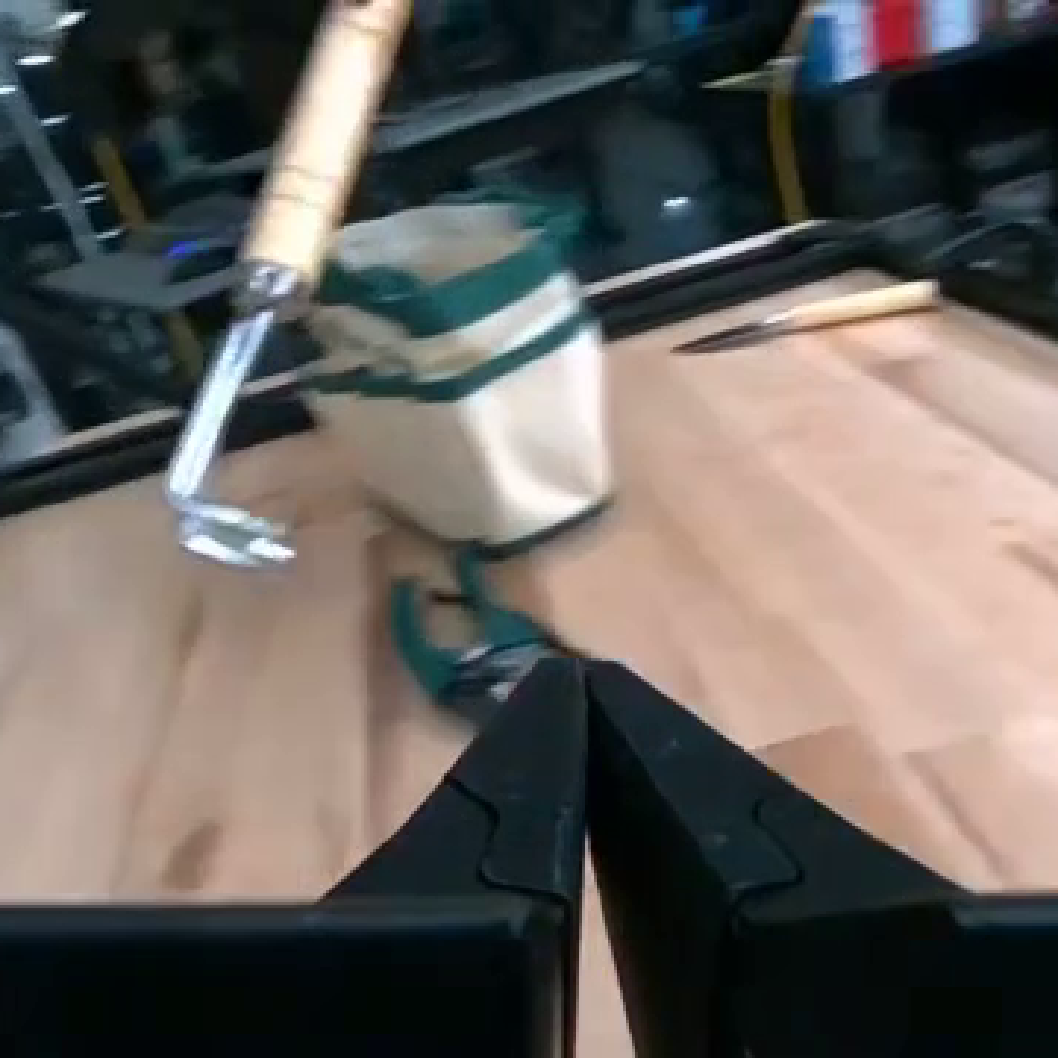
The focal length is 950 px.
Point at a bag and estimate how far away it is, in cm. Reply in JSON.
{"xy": [456, 380], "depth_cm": 41.8}
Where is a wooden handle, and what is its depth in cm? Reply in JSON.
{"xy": [357, 42], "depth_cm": 22.6}
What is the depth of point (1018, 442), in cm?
45.0
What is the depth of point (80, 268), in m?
1.486
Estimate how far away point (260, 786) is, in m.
0.369
